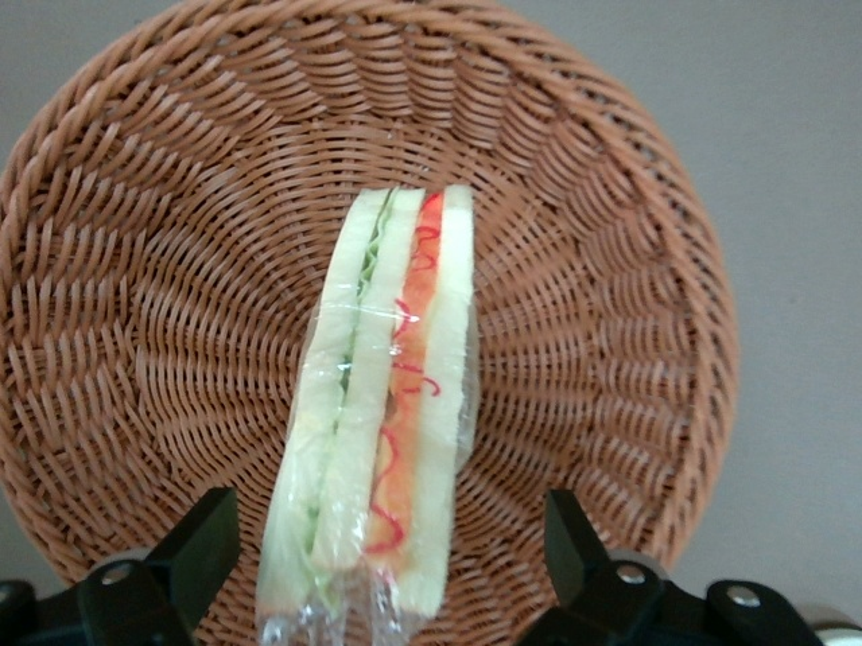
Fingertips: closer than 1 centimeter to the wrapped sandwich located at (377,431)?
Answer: no
